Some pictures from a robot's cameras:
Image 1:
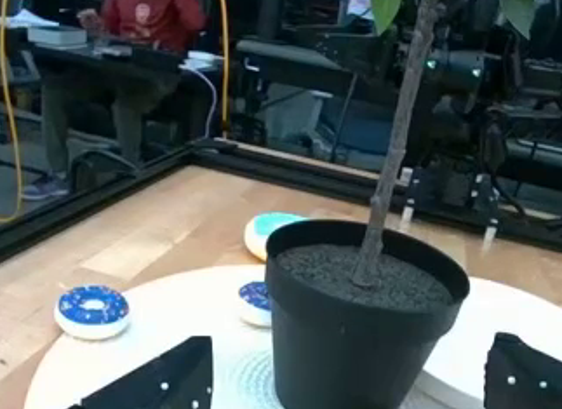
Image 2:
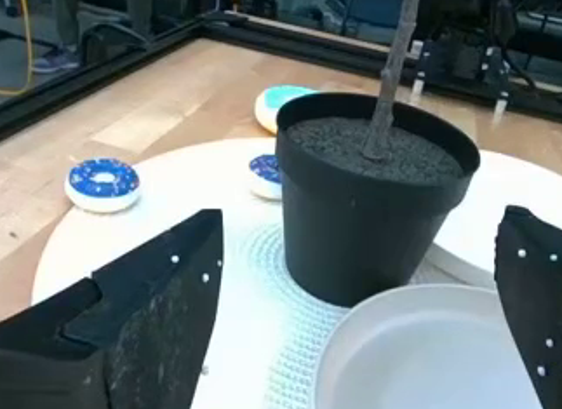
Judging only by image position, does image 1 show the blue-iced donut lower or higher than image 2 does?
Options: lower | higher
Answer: lower
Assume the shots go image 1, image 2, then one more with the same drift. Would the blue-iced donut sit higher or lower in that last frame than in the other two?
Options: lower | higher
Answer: higher
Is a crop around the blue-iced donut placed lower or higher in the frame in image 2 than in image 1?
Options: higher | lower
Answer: higher
